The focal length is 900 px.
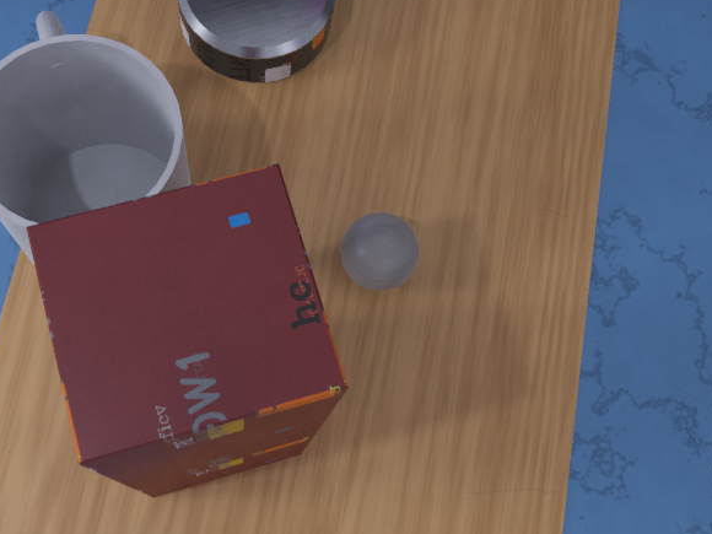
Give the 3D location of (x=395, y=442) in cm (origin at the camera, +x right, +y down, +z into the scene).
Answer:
(2.0, 8.7, 45.1)

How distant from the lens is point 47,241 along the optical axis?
24.6 centimetres

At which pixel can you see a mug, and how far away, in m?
(71, 130), 0.448 m

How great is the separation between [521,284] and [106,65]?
238 millimetres

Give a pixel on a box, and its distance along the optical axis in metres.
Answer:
(188,332), 0.244 metres

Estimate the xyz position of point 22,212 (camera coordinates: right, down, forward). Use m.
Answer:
(-0.169, -0.027, 0.446)

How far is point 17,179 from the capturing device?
432 mm

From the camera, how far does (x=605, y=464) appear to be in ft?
1.51

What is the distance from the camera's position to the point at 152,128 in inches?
17.24

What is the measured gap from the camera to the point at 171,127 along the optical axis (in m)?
0.41

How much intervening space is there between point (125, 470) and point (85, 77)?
20.4cm

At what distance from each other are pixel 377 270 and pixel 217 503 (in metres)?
0.14

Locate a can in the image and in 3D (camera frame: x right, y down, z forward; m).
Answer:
(255, 16), at (-0.053, -0.131, 0.471)

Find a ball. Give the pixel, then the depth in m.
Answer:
(379,251), 0.438 m

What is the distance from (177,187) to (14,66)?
0.09 meters

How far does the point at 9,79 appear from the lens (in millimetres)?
376

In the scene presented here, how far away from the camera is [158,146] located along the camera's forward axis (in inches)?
17.96

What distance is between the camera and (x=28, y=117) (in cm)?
41.1
